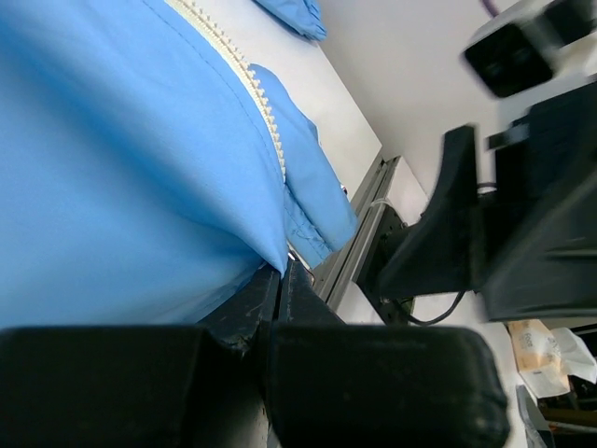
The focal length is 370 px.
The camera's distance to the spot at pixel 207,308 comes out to 13.0 centimeters.
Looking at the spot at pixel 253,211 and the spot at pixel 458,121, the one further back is the spot at pixel 458,121.
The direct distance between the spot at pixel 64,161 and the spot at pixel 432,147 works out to 65.3 centimeters.
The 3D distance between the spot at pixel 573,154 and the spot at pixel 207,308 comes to 17.3 centimeters.
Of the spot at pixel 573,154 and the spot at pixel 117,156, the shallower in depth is the spot at pixel 117,156.
